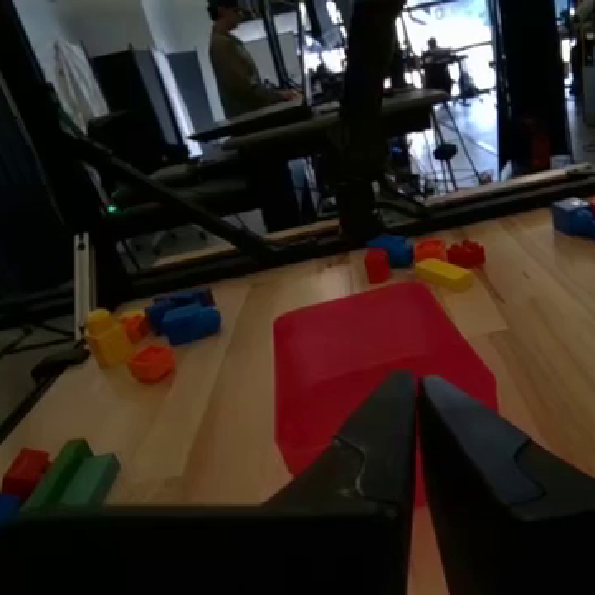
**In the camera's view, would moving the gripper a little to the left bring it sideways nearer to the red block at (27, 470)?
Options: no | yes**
yes

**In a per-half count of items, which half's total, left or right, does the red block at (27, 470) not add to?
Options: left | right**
right

